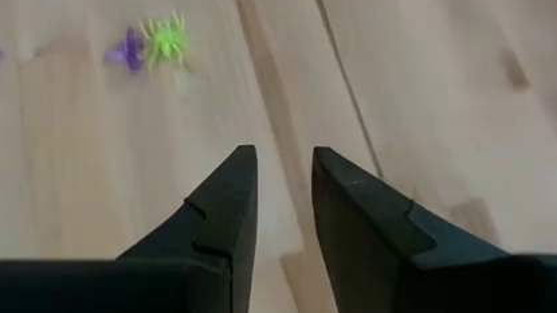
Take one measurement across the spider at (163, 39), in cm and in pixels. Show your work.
True size ≈ 2.3 cm
Edges: (147, 42), (187, 36)
Size in pixels = sqrt((187 - 147)^2 + (42 - 36)^2) = 40 px
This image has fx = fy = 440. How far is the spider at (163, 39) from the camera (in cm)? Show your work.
Depth = focal length * true size / size in pixels = 440 * 2.3 / 40 = 25.3 cm
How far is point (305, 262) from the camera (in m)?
0.20
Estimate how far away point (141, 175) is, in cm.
22.6
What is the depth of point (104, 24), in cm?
25.3
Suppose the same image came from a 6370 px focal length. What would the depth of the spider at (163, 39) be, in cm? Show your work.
Depth = focal length * true size / size in pixels = 6370 * 2.3 / 40 = 366.3 cm
